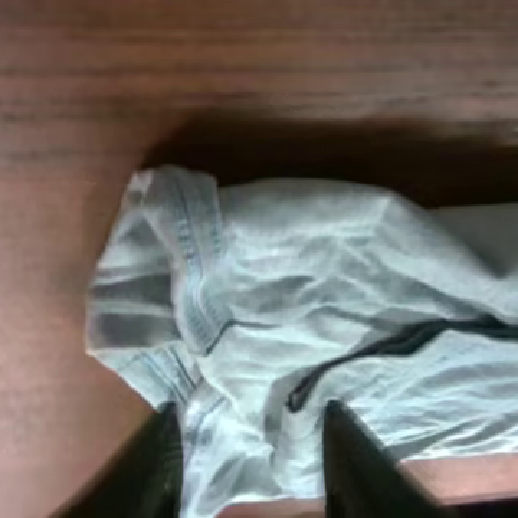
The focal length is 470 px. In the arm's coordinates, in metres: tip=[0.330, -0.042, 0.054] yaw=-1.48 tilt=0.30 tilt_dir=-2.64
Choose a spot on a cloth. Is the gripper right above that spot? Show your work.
Cloth: at (275, 282)
Where the gripper would land: (233, 273)
Gap right in the image ~ 0.012 m
Gap up in the image ~ -0.007 m
Image right, in the arm's axes = (cos(yaw), sin(yaw)) = (cos(-1.48), sin(-1.48)) = (0.091, -0.996)
Image up, in the arm's axes = (-sin(yaw), cos(yaw)) = (0.996, 0.091)
Move = gap right * image right + gap up * image up = 0.012 * (0.091, -0.996) + (-0.007) * (0.996, 0.091) = (-0.006, -0.013) m
Target = tip + move = (0.330, -0.042) + (-0.006, -0.013) = (0.324, -0.055) m
Length of the move = sqrt((-0.006)**2 + (-0.013)**2) = 0.014 m
Lined up (within 0.02 m)? 0.014 < 0.02, so yes
